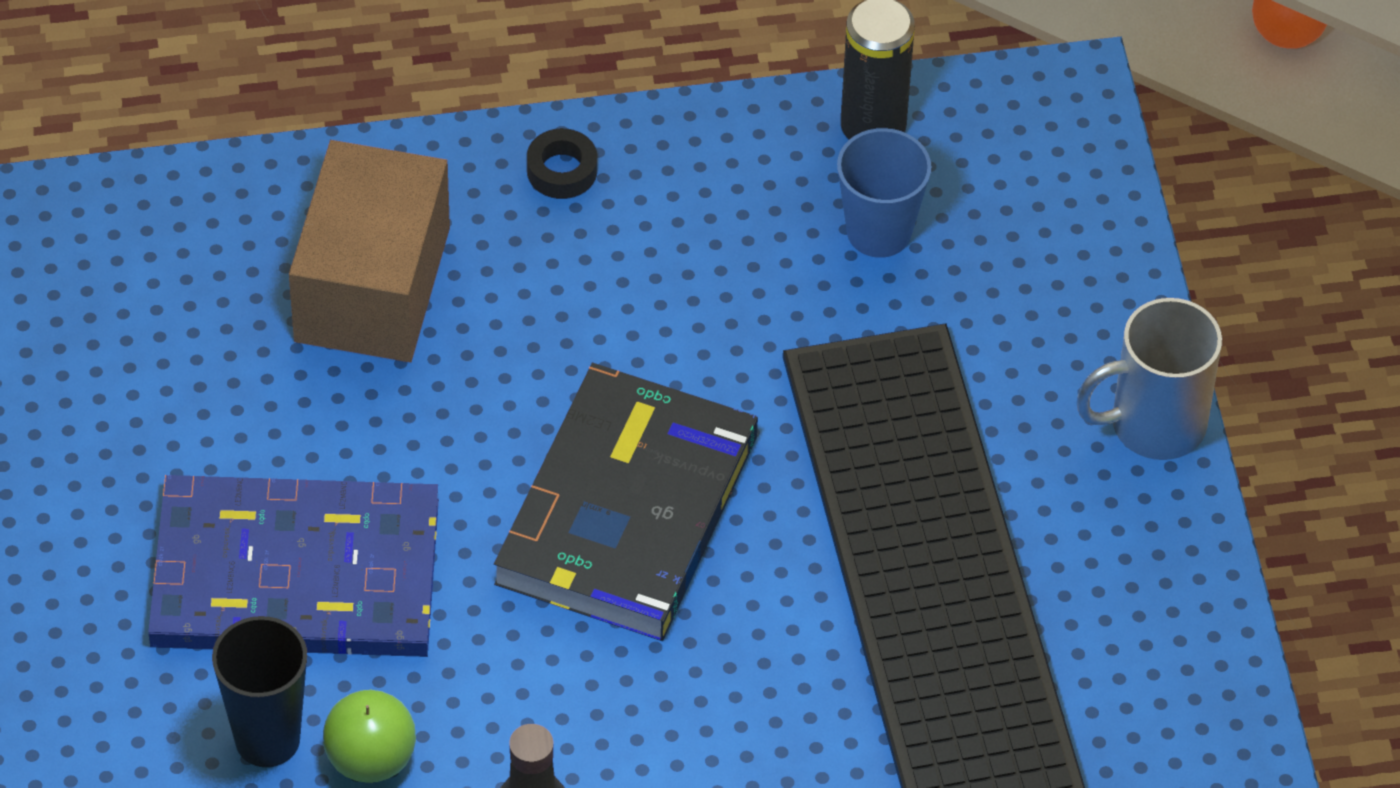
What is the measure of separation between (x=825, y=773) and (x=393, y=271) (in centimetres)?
51.3

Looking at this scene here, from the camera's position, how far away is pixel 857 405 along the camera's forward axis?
3.980 meters

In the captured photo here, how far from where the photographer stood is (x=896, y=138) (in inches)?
159.27

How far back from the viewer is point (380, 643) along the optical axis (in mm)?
3846

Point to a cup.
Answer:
(262, 687)

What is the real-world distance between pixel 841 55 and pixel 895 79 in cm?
132.5

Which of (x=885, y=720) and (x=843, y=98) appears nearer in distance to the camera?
(x=885, y=720)

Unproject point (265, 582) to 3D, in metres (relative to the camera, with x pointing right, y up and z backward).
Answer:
(-0.323, -0.140, -3.870)

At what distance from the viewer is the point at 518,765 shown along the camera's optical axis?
139.77 inches

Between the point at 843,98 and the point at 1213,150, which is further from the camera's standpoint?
the point at 1213,150

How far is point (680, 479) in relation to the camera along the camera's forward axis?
12.859 ft

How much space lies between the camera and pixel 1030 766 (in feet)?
12.449

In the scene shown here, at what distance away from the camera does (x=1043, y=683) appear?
3.839m

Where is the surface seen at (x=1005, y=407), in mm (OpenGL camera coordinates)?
(235, -10, -3998)

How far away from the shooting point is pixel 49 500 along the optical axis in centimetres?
393.3

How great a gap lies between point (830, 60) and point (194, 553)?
1.651m

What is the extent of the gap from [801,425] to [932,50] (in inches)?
57.93
